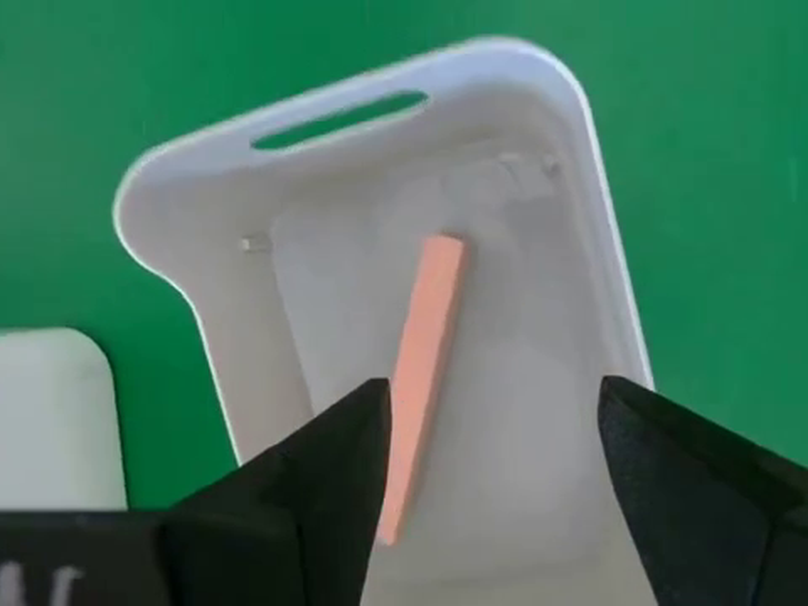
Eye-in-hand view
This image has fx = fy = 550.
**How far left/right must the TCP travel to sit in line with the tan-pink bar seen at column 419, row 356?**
0.018 metres left.

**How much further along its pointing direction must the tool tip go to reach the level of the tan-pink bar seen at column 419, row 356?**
0.093 metres.

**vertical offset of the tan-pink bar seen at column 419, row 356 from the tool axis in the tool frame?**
0.036 metres down.

